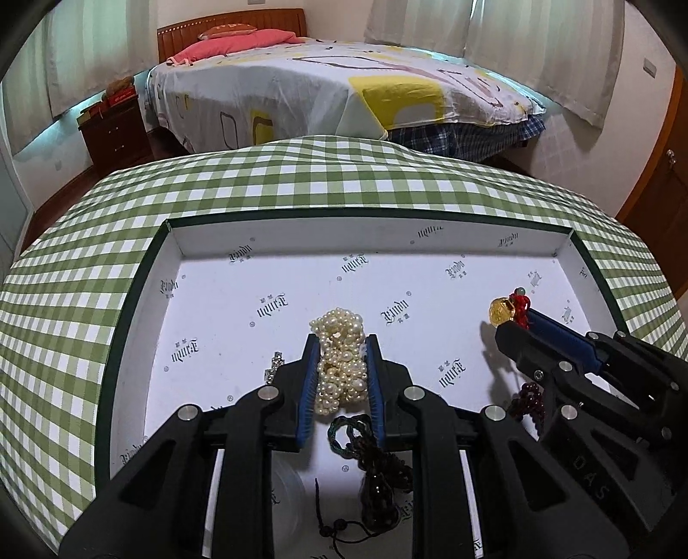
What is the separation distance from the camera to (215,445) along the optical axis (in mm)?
61

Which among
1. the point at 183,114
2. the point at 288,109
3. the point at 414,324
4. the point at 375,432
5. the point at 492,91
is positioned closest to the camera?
the point at 375,432

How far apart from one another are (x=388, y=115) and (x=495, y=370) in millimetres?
355

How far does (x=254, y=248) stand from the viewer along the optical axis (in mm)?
166

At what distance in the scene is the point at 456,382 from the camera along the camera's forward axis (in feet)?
0.412

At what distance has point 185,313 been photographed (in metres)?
0.140

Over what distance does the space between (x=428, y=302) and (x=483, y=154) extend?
809mm

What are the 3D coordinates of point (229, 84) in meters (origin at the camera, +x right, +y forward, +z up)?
(-0.260, 0.443, 0.443)

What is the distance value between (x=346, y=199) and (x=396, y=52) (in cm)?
128.3

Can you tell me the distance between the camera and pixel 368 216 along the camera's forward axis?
0.514ft

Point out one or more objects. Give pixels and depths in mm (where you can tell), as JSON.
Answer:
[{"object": "dark pendant", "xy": [370, 456], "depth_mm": 93}, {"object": "bunched cream pearl strand", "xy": [340, 361]}]

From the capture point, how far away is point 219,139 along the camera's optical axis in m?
0.617

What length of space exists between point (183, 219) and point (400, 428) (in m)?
0.163

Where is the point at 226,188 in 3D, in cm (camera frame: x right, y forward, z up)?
(-10.6, 21.4, 8.1)

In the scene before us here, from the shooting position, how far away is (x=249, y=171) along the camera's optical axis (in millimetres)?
228

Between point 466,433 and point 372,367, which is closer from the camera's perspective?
point 466,433

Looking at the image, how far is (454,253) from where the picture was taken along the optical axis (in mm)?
181

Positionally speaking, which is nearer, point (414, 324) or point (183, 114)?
point (414, 324)
